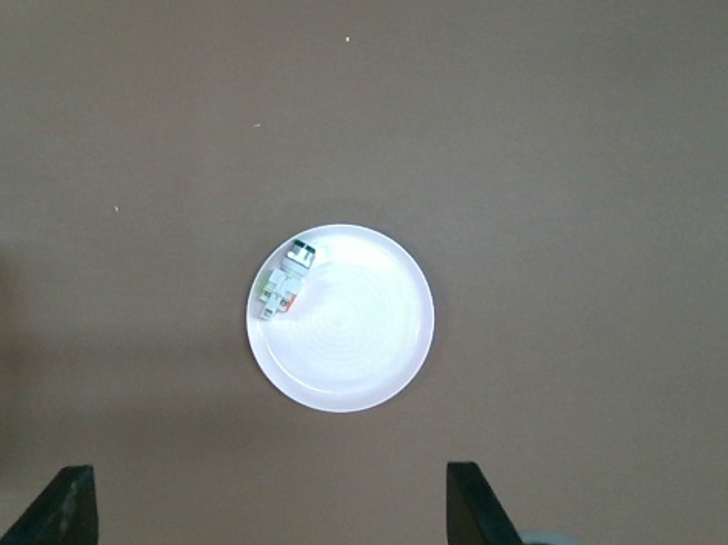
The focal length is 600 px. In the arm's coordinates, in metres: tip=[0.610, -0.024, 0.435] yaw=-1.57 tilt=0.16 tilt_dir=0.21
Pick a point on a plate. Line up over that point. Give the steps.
Plate: pixel (348, 347)
Going straight down, the gripper lands at: (310, 336)
Error right in the picture ≈ 0.038 m
Error up in the picture ≈ -0.012 m
Picture right, in the arm's axes = (cos(yaw), sin(yaw)) = (cos(-1.57), sin(-1.57)) = (0.001, -1.000)
Picture up, in the arm's axes = (-sin(yaw), cos(yaw)) = (1.000, 0.001)
Move = error right · picture right + error up · picture up = 0.038 · (0.001, -1.000) + (-0.012) · (1.000, 0.001) = (-0.012, -0.038) m
New position = tip + move = (0.610, -0.024) + (-0.012, -0.038) = (0.598, -0.062) m
Length of the move = √((-0.012)² + (-0.038)²) = 0.040 m
Lined up already (within 0.02 m)? 0.040 ≥ 0.02, so no
